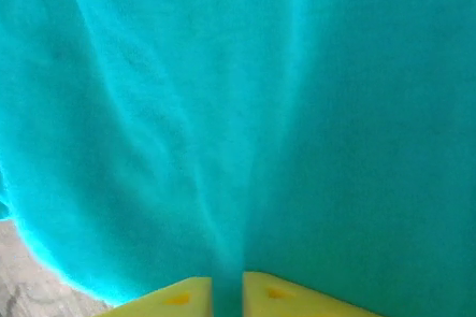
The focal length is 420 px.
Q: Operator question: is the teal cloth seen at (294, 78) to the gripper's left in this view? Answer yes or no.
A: No.
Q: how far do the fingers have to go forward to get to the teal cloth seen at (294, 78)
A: 0.007 meters.
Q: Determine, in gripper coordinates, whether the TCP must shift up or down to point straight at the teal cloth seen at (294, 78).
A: Up.
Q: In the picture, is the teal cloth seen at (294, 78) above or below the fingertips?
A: Above.
